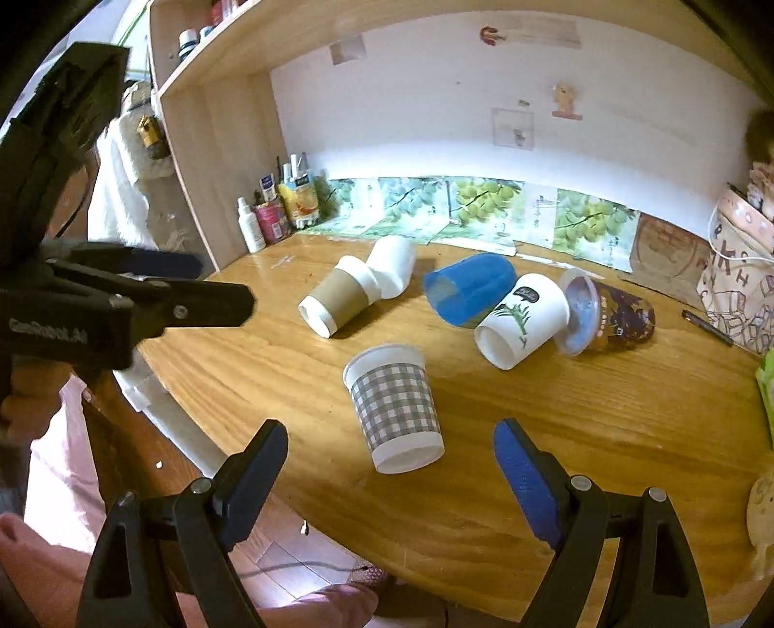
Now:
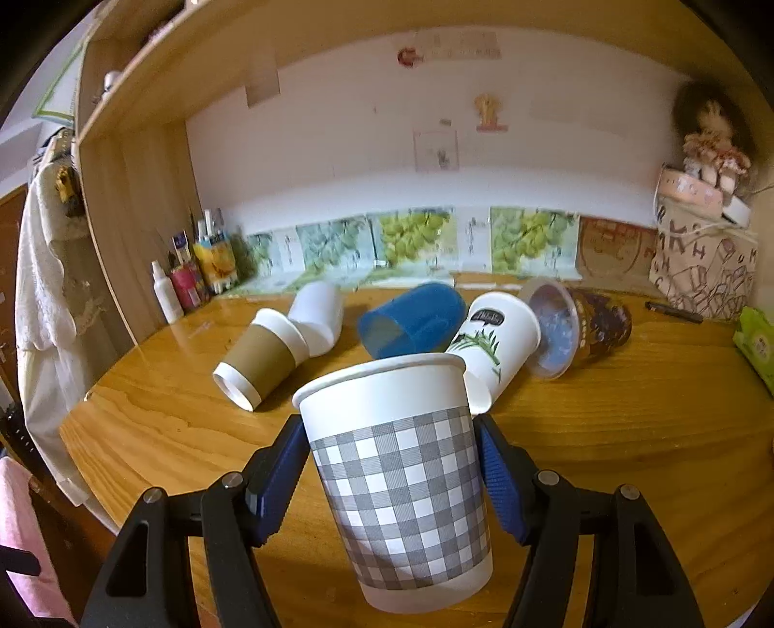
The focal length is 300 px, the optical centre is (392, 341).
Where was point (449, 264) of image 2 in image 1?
[515, 232]
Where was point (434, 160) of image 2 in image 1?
[510, 137]
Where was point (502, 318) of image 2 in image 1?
[537, 297]
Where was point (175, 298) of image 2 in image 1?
[259, 230]
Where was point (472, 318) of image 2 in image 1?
[514, 292]
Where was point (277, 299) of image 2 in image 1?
[356, 241]
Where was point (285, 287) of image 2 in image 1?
[364, 230]
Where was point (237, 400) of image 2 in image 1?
[316, 327]
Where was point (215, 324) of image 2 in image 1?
[296, 258]
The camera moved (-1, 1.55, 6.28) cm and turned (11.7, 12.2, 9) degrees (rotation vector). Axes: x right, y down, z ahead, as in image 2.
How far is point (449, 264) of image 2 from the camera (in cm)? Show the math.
Match in image 1: (515, 232)
Lens distortion: too large to triangulate
Estimated depth ≈ 50.4 cm
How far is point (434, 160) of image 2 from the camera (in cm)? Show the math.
Match in image 1: (510, 137)
Lens distortion: too large to triangulate
Estimated depth ≈ 41.0 cm
